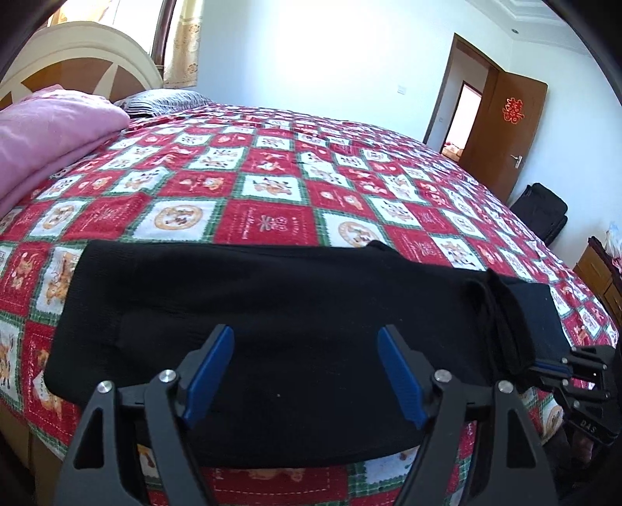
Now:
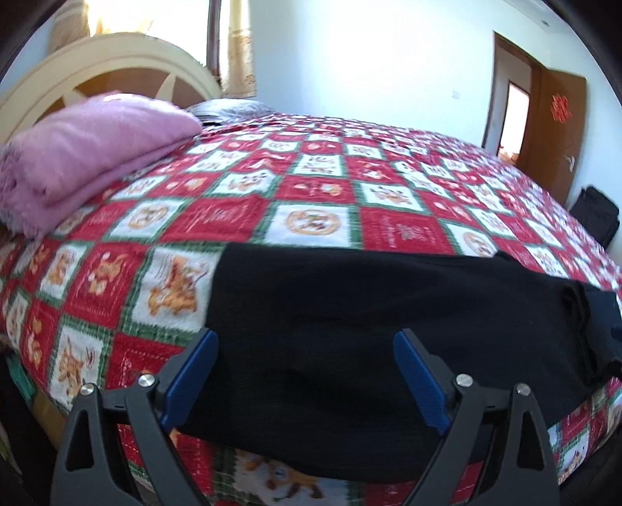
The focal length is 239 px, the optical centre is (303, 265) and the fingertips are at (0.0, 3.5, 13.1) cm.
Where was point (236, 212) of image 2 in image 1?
[119, 210]
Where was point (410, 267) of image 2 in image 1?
[230, 259]
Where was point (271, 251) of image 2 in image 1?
[116, 247]
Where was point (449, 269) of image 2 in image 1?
[290, 260]
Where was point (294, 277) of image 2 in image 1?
[127, 268]
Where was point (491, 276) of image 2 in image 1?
[349, 268]
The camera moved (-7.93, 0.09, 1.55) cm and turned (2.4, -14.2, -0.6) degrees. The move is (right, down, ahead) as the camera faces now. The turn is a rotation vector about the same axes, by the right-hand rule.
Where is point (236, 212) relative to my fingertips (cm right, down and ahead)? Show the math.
Match in image 1: (119, 210)
Lens distortion: too large to triangulate
Depth by eye: about 23.5 cm
Right of the camera: about -6.9 cm
Down from the camera: about -5.5 cm
Offset = (right, down, depth) - fingertips = (-6.9, -5.5, 23.5) - (0.0, 3.5, 13.1) = (-6.9, -9.0, 10.4) cm
Between the fingers? no
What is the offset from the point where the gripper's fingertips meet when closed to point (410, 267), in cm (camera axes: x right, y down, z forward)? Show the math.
Match in image 1: (230, 259)
Lens distortion: too large to triangulate
Depth by eye: about 15.0 cm
Right of the camera: about 7.2 cm
Down from the camera: about 0.2 cm
Offset = (right, down, depth) - fingertips = (7.2, 0.2, 15.0) - (0.0, 3.5, 13.1) = (7.2, -3.3, 1.9) cm
Between the fingers? no
